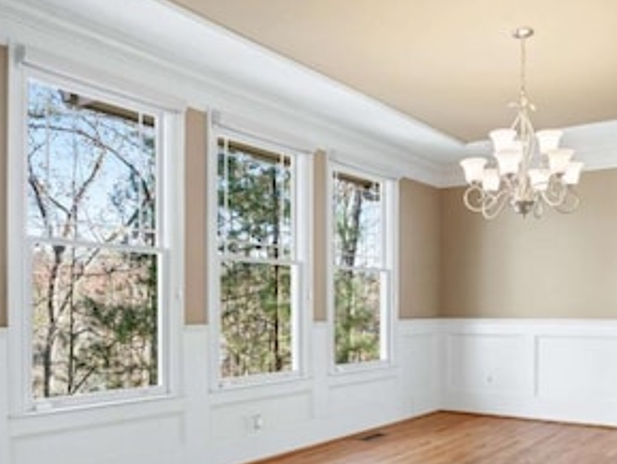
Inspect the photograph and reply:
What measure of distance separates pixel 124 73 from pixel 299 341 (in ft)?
7.55

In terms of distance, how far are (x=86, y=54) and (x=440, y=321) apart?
4.45 meters

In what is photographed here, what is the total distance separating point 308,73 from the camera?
4.56 meters

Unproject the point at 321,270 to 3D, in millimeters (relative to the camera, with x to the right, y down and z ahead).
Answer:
(128, 331, 5480)

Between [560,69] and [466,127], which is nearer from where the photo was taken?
[560,69]

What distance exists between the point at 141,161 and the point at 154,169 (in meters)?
0.10

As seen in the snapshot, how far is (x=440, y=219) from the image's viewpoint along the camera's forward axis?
7.17 metres

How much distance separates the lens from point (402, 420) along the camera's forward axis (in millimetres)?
6305

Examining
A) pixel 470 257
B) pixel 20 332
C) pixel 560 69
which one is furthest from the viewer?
pixel 470 257

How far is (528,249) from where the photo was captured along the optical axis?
21.3 feet

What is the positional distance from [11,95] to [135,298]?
4.18 ft

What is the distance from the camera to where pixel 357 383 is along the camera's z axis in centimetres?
580

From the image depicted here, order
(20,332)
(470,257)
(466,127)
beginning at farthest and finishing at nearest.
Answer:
(470,257) > (466,127) > (20,332)

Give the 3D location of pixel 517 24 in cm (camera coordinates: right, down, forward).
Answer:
(116, -113, 364)

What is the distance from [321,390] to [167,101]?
2526mm

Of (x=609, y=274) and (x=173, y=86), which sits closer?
(x=173, y=86)

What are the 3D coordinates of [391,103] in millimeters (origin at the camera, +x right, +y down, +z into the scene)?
(663, -964, 5140)

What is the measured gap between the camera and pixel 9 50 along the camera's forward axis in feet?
12.3

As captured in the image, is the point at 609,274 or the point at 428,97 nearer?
the point at 428,97

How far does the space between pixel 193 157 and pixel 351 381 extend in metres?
2.42

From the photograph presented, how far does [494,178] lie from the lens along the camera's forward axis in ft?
12.3

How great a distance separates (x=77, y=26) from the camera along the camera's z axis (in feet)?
12.9

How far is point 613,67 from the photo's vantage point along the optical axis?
418cm
